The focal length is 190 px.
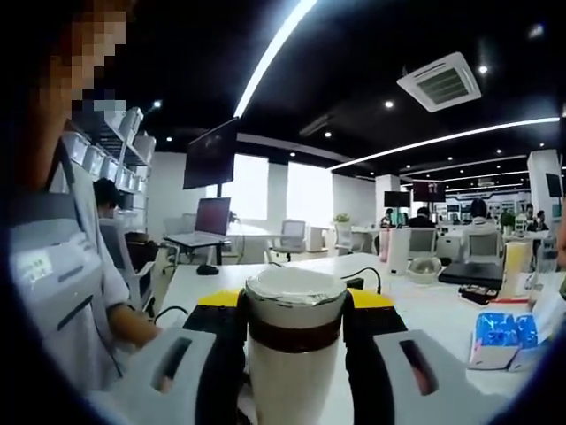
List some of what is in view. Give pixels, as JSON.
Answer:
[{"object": "cable", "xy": [378, 285]}, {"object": "blue pack", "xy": [505, 337]}, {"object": "lid", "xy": [295, 287]}, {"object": "table", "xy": [443, 310]}]

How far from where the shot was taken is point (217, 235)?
1.00 meters

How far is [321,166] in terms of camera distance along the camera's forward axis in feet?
18.75

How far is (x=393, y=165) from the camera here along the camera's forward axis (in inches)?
208.43

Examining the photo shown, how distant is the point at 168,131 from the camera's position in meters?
3.29

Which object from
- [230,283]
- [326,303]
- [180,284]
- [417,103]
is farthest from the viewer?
[417,103]

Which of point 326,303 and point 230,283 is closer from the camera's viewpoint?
point 326,303

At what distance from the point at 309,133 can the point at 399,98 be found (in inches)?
86.75

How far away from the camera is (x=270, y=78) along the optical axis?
7.582 ft

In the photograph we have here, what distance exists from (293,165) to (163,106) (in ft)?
12.80

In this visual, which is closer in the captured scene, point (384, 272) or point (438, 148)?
point (384, 272)

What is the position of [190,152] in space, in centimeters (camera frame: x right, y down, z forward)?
(-74.7, -39.4, 118.0)

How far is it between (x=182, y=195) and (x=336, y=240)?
145.78 inches

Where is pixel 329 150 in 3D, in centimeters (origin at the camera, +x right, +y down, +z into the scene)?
(96.3, -146.5, 470.9)

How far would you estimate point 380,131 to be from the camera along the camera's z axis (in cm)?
356.0

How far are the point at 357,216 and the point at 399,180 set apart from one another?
1930 millimetres

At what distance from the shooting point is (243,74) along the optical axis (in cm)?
212.4

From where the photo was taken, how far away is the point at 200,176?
3.478 feet
